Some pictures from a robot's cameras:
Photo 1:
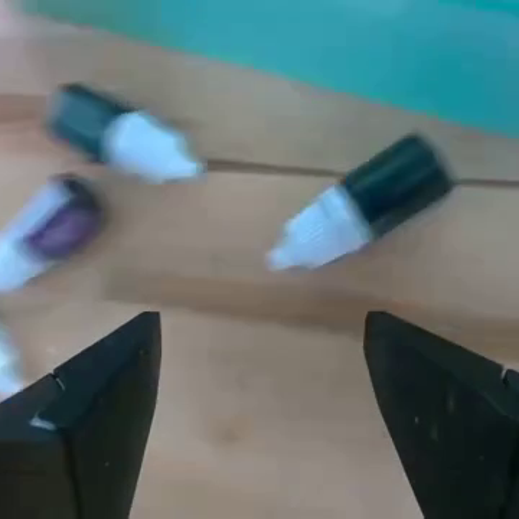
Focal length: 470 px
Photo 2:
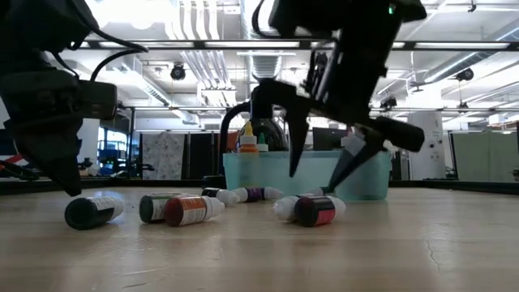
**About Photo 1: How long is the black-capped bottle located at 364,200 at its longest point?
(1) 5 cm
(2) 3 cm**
(1) 5 cm

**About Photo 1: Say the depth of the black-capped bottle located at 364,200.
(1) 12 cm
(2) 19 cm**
(1) 12 cm

